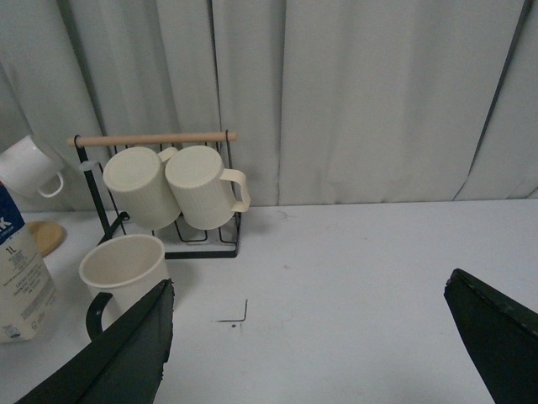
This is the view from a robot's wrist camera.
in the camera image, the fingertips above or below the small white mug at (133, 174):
Below
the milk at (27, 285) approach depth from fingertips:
189 mm
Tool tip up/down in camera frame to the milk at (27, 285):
Down
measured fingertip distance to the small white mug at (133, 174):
377 mm
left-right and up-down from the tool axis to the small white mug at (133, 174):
Left: 182 mm, down: 109 mm
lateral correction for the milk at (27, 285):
Left
